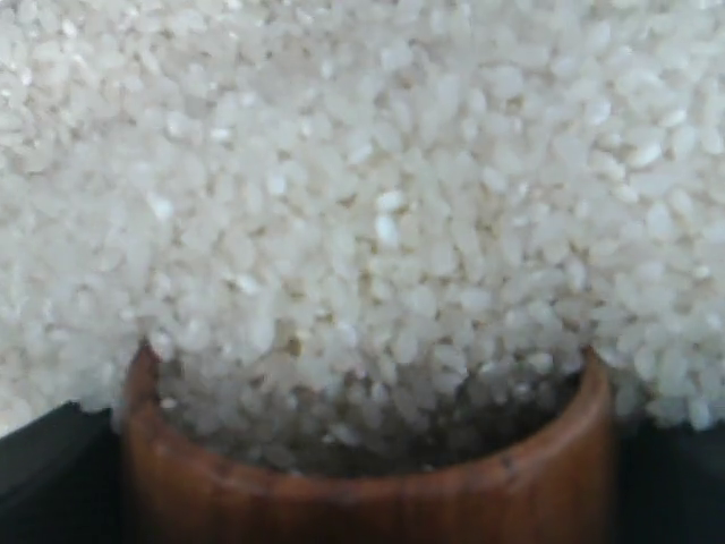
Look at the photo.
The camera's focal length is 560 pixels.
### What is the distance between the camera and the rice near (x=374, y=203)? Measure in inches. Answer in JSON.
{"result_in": 3.3}

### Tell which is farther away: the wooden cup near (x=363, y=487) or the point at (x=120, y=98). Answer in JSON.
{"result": "point at (x=120, y=98)"}

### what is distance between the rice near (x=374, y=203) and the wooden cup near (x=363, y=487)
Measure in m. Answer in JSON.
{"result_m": 0.041}

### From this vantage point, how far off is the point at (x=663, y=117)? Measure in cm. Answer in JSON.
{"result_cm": 8.2}

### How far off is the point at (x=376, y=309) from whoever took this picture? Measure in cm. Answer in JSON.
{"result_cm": 8.5}

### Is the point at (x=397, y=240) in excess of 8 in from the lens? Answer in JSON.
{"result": false}

